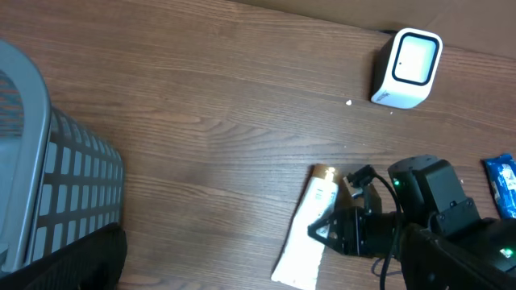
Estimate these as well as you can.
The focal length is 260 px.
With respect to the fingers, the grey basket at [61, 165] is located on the left.
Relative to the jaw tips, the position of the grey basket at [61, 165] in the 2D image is higher.
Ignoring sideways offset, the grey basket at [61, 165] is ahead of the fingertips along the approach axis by 137 millimeters.
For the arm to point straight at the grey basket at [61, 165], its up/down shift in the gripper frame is 50 millimeters down.
